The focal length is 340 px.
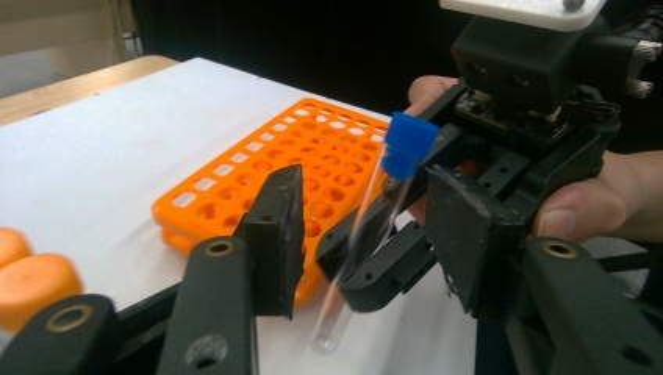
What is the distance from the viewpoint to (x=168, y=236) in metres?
0.25

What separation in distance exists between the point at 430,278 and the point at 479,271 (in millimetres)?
218

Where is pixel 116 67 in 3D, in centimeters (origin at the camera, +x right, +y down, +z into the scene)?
(-34.9, -19.5, 54.9)

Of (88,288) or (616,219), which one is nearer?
(616,219)

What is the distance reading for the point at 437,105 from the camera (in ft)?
0.56

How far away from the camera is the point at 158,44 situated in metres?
1.31

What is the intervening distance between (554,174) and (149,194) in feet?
1.01

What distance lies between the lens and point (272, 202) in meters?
0.09

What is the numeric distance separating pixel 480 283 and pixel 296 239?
0.05m

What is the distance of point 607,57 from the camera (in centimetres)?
11.3

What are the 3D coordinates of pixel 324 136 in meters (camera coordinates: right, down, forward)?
(-0.005, -0.050, 0.340)

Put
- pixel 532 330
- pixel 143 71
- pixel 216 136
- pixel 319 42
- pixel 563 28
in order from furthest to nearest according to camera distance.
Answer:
pixel 319 42 → pixel 143 71 → pixel 216 136 → pixel 563 28 → pixel 532 330

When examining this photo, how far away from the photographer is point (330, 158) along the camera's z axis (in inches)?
12.42

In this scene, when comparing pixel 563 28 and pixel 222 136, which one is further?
pixel 222 136

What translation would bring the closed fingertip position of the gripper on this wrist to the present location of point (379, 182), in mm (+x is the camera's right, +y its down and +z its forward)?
(7, -8, 10)

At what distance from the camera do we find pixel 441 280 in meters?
0.28

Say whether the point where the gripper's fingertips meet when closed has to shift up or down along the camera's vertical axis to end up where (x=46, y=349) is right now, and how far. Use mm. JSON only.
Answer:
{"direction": "down", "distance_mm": 18}

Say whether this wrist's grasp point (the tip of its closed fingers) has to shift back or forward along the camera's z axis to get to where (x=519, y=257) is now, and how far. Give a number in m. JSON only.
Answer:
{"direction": "back", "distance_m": 0.040}

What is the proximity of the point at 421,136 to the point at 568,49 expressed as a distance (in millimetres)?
65

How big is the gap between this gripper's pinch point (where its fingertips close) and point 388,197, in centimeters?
1.4

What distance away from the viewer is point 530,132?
0.14m

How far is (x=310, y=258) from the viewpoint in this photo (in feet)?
0.71

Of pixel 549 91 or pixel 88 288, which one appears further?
pixel 88 288

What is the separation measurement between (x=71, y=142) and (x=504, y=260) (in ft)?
1.37

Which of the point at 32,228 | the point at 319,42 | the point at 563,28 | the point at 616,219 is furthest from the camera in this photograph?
the point at 319,42

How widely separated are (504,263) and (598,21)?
0.10m

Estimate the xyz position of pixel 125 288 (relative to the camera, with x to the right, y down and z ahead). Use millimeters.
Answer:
(-142, 71, 233)
